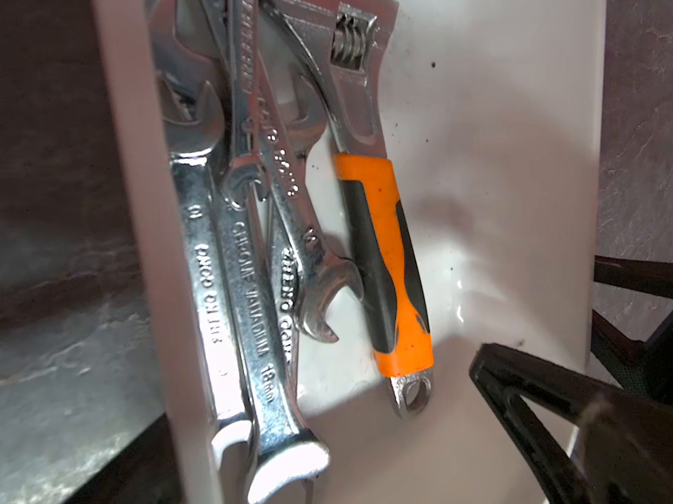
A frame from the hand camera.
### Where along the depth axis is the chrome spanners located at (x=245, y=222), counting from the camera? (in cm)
12.9 cm

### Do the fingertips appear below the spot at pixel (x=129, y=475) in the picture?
no

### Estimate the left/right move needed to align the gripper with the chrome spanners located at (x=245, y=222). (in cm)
left: 4.5 cm

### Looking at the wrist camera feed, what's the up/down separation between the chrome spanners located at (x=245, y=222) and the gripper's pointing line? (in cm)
up: 2.2 cm

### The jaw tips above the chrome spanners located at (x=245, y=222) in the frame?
no

